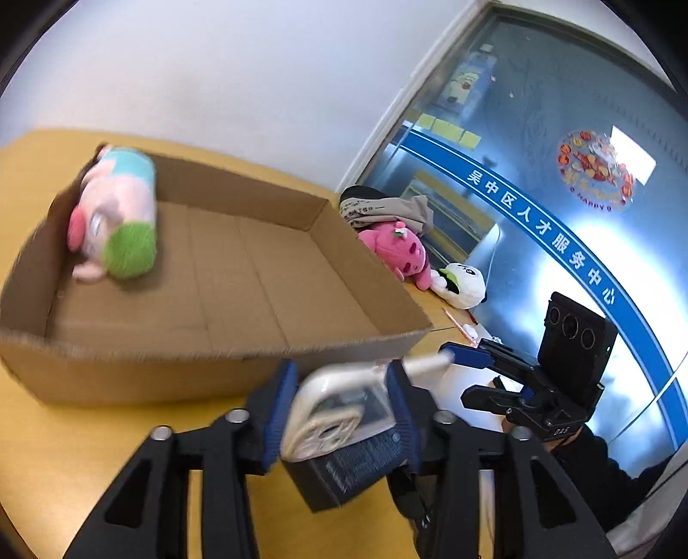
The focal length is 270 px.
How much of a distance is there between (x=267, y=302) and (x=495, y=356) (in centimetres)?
26.0

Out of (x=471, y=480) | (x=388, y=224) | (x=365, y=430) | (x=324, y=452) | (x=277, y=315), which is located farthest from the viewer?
(x=388, y=224)

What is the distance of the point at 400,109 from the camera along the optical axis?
918mm

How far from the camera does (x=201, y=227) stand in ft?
1.142

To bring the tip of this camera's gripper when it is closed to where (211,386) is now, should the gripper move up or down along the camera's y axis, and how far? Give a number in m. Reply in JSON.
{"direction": "down", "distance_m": 0.027}

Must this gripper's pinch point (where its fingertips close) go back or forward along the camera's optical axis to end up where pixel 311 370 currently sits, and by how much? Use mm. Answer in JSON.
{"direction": "forward", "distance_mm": 83}

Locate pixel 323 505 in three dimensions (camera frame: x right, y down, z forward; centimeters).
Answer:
(-1.2, 15.0, 14.5)

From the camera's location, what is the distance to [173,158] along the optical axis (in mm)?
297

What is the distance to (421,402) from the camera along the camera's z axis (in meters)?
0.089

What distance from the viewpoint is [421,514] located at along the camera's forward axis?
7.24 inches

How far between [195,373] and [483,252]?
916 mm

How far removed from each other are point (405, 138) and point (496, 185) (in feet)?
1.579

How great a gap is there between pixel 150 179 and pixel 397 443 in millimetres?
373

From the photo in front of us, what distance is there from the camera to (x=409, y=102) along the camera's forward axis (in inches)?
35.79

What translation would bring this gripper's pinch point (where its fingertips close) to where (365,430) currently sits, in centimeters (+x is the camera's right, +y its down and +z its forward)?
(1.9, 6.5, 4.8)

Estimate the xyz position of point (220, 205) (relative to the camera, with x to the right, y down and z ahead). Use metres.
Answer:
(-0.204, -0.155, 0.402)

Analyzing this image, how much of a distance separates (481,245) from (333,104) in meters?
0.744

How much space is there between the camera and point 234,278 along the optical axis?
311 millimetres

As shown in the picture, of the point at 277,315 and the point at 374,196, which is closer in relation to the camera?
the point at 277,315

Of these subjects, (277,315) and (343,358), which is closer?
(343,358)

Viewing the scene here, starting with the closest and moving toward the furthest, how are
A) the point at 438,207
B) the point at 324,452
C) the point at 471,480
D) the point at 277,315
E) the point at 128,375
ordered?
the point at 471,480
the point at 128,375
the point at 324,452
the point at 277,315
the point at 438,207

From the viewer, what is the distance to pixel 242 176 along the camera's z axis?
38.5 cm

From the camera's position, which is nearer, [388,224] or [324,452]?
[324,452]

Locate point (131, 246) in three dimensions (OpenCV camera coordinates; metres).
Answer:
(-0.184, -0.044, 0.178)

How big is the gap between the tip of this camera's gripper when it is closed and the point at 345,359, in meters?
0.106

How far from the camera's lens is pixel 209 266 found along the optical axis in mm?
297

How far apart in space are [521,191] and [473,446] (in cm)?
92.8
